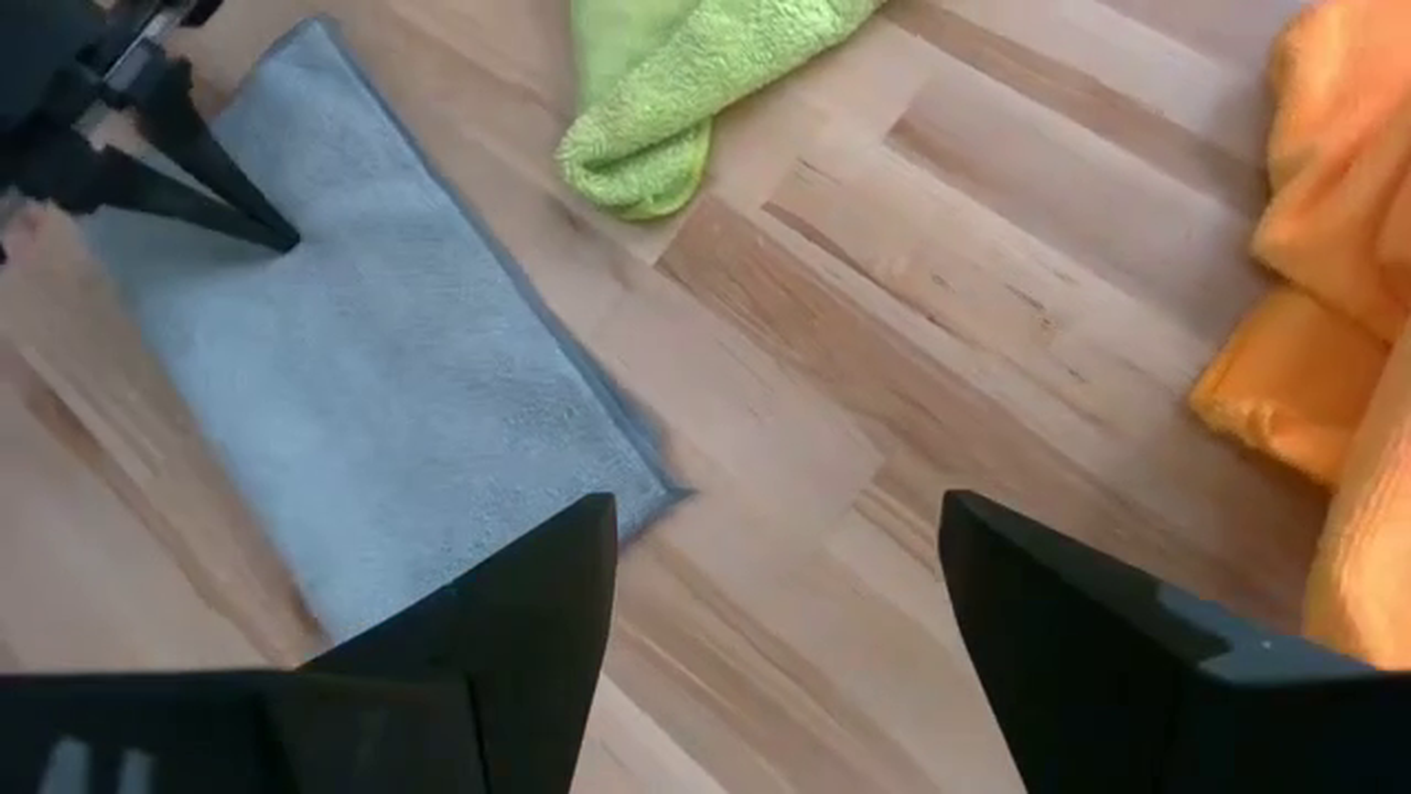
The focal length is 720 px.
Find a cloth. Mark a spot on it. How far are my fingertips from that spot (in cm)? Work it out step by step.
Where the fingertips would meet: at (789, 519), depth ≈ 10.9 cm
Cloth: at (413, 420), depth ≈ 29.7 cm
Forward = object depth − fingertip depth = 29.7 − 10.9 = 18.8 cm
Right of the fingertips ≈ -13.8 cm
Down from the fingertips ≈ -0.9 cm
Total distance = √(forward² + right² + down²) = √(18.8² + (-13.8)² + (-0.9)²) = 23.3 cm
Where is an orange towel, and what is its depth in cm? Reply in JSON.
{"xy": [1295, 376], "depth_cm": 22.8}
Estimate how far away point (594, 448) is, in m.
0.279
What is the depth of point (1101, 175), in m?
0.256
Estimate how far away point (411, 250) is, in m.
0.310
